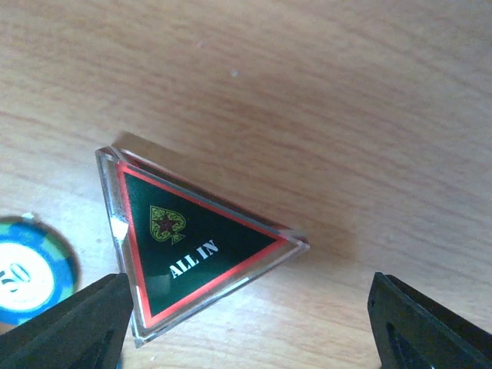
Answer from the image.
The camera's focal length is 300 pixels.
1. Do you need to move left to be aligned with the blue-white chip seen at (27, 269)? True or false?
true
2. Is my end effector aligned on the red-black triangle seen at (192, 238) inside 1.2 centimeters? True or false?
false
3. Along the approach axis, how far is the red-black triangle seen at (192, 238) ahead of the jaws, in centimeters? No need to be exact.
1 centimeter
